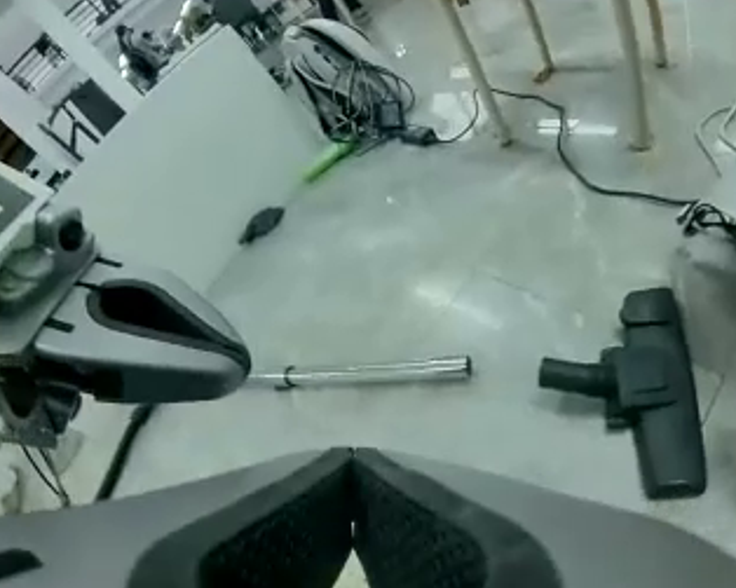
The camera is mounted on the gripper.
Could you estimate how far the point at <305, 97> is from the camera?
1: 117.5 cm
2: 216.8 cm
Answer:
1: 117.5 cm
Could you estimate how far the point at <209, 186> is from the camera?
1: 202.6 cm
2: 104.4 cm
Answer:
2: 104.4 cm
Next: the point at <191, 303> or the point at <118, 446>, which is closer to the camera?
1: the point at <118, 446>
2: the point at <191, 303>
Answer:
2: the point at <191, 303>
Which of these two is further from the camera: the point at <275, 3>, the point at <43, 242>?
1: the point at <275, 3>
2: the point at <43, 242>
Answer:
1: the point at <275, 3>
Estimate how far from the lens the point at <158, 432> is.
1: 137.7 cm
2: 49.4 cm
3: 82.5 cm
Answer:
3: 82.5 cm
If you stretched a string from the point at <209, 186> straight to the point at <158, 432>, how long would it be?
1: 121.6 cm
2: 46.6 cm
3: 75.2 cm
Answer:
3: 75.2 cm
